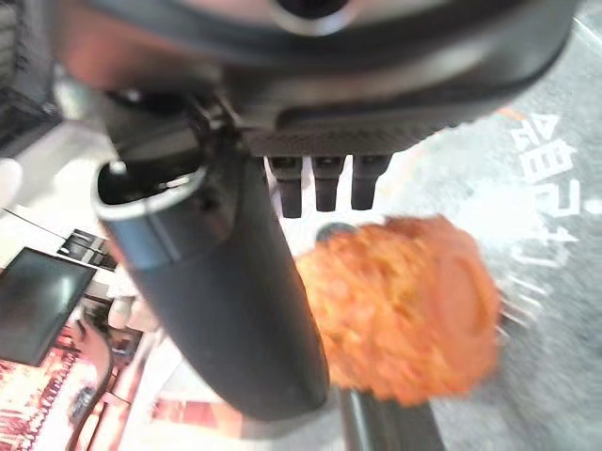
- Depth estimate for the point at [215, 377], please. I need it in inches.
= 2.9
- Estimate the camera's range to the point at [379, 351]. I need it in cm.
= 10.6
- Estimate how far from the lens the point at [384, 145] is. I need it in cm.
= 6.7
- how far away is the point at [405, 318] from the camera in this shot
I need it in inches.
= 4.0
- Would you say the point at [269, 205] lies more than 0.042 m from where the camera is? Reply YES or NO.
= YES
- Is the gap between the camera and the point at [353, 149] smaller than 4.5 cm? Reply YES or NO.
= NO
